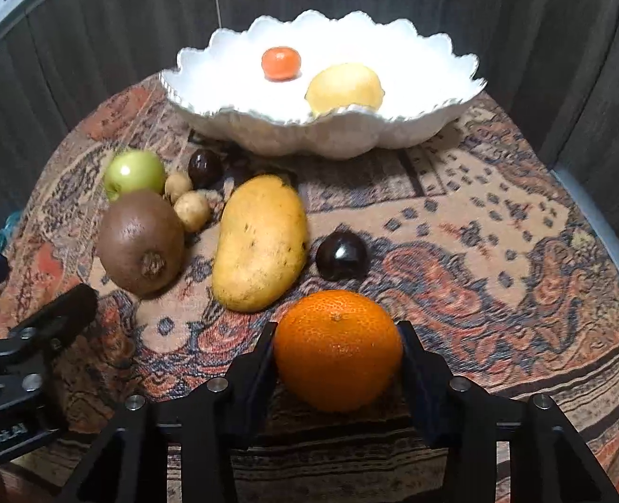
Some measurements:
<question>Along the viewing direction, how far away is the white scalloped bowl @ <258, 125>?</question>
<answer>14.8 cm.</answer>
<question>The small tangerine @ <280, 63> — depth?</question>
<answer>26.4 cm.</answer>
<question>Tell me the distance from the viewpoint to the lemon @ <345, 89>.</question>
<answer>18.8 cm.</answer>
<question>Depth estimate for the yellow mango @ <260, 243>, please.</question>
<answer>13.6 cm.</answer>
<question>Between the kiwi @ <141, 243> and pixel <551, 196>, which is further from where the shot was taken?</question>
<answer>Pixel <551, 196>.</answer>
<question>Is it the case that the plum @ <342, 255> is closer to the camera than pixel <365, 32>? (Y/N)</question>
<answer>Y.</answer>
